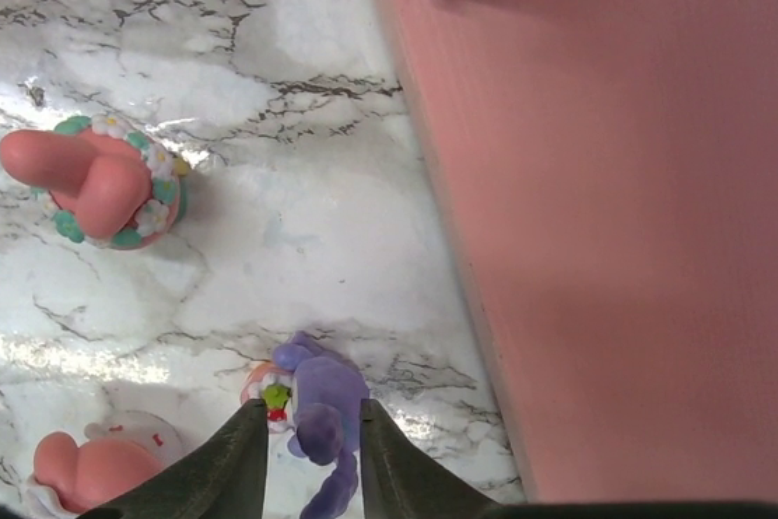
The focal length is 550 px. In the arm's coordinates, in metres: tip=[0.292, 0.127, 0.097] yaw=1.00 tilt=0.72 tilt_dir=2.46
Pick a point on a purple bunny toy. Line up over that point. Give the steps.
Purple bunny toy: at (329, 390)
Going straight down, the gripper lands at: (307, 382)
Offset right in the picture ≈ 0.007 m
Offset up in the picture ≈ -0.002 m
Picture right, in the arm's axes = (cos(yaw), sin(yaw)) = (cos(1.00), sin(1.00)) = (0.540, 0.841)
Picture up, in the arm's axes = (-sin(yaw), cos(yaw)) = (-0.841, 0.540)
Move = offset right × picture right + offset up × picture up = 0.007 × (0.540, 0.841) + (-0.002) × (-0.841, 0.540) = (0.005, 0.005) m
Goal = tip + move = (0.292, 0.127) + (0.005, 0.005) = (0.297, 0.132) m
Distance to move = √(0.005² + 0.005²) = 0.007 m
Lined up before the move (within 0.02 m)? 0.007 < 0.02, so yes
